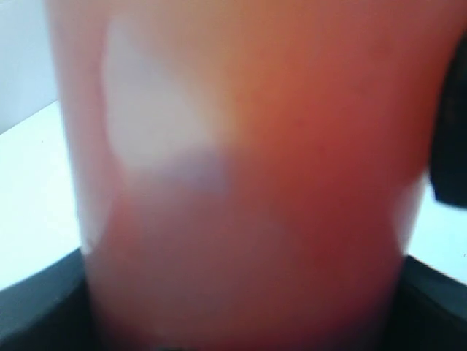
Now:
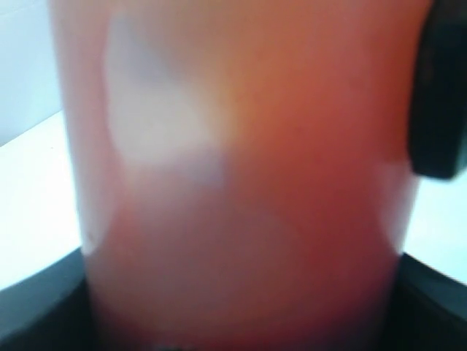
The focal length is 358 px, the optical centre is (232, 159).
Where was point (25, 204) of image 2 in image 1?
[12, 200]
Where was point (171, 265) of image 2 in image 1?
[149, 251]
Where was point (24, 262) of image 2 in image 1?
[12, 258]
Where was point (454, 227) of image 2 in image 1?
[441, 216]
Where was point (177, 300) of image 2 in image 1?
[156, 288]
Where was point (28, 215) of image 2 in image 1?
[15, 211]
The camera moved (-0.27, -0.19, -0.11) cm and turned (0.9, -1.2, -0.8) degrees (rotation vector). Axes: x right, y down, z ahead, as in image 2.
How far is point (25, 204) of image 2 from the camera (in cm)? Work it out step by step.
Match in image 1: (12, 200)
Lens distortion: small
Corrected for the turn = (12, 200) rotated by (-0.9, 1.2, 0.8) degrees = (21, 202)
Shift in x = 21 − 25 = -4 px, too small to triangulate
Depth ≈ 37.4 cm
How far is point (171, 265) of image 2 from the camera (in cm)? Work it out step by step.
Match in image 1: (149, 251)
Lens distortion: small
Corrected for the turn = (149, 251) rotated by (-0.9, 1.2, 0.8) degrees = (155, 255)
Shift in x = 155 − 171 = -16 px
Pixels from centre = 155 − 232 = -77 px
Depth = (focal length × move right − pixels from centre × move ahead) ÷ shift = (358 × (-0.27) − (-77) × (-0.11)) ÷ (-16) = (-96.66 − 8.47) ÷ (-16) = -105.13 ÷ (-16) = 6.6 cm
